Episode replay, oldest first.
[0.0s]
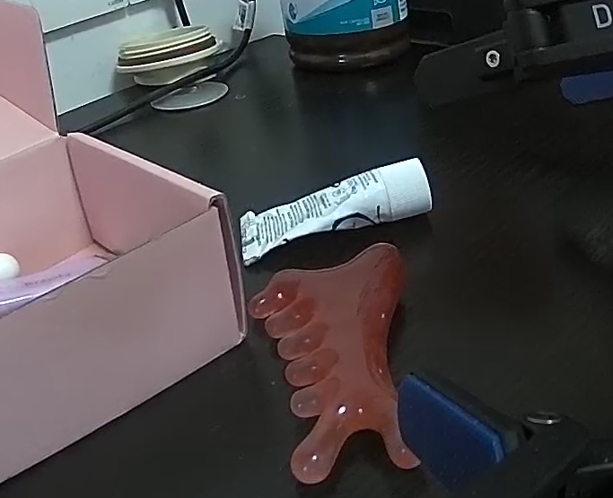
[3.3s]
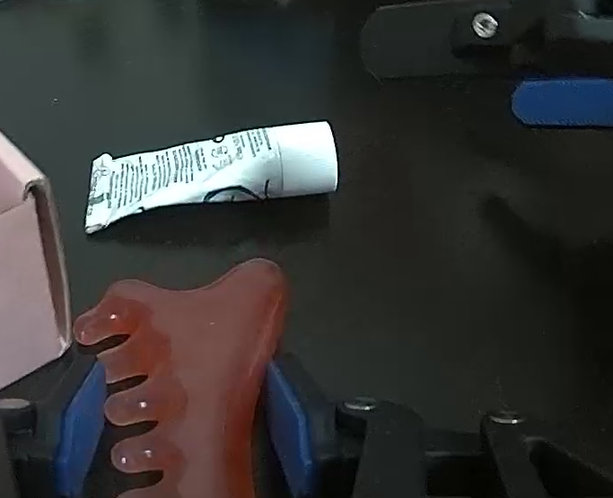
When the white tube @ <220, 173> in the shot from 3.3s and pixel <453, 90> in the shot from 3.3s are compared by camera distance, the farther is pixel <453, 90> in the shot from 3.3s.
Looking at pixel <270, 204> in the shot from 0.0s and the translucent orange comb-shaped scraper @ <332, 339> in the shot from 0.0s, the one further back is pixel <270, 204> in the shot from 0.0s.
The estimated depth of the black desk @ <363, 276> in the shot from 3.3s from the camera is 210 millimetres.
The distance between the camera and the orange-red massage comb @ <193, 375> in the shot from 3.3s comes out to 141 millimetres.
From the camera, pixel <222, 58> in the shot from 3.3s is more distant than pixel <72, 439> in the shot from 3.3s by 215 millimetres.
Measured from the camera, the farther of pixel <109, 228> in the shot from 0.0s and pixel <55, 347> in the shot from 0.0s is pixel <109, 228> in the shot from 0.0s.
